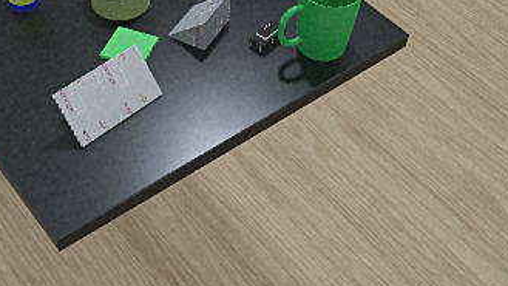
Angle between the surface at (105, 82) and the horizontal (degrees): 49 degrees
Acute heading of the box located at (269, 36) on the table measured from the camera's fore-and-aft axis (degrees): 35 degrees
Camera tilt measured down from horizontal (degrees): 51 degrees
